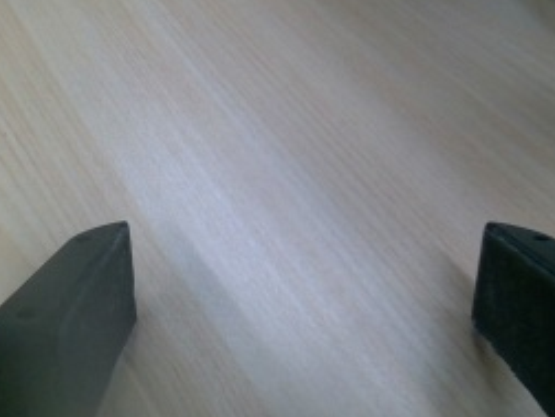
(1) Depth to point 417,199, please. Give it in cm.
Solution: Approximately 11.9 centimetres.
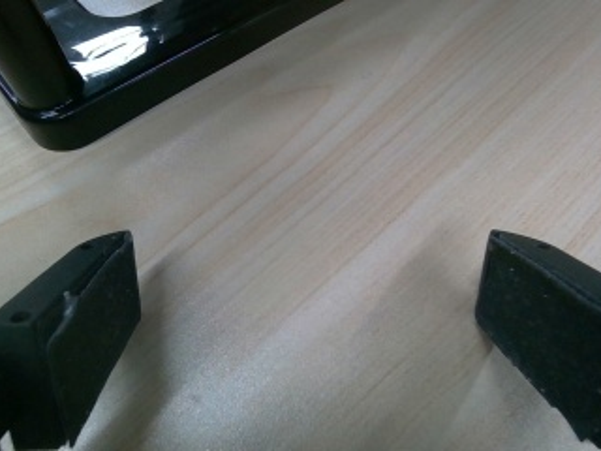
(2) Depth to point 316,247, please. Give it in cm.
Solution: Approximately 11.0 centimetres.
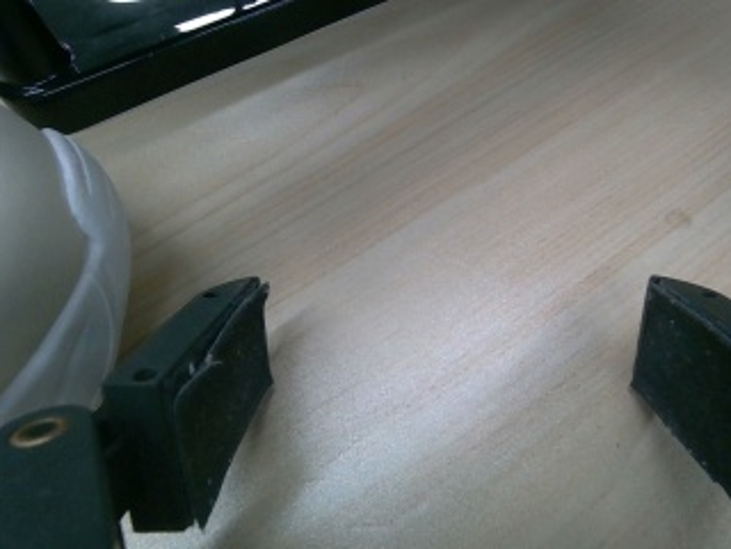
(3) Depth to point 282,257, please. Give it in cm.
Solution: Approximately 12.0 centimetres.
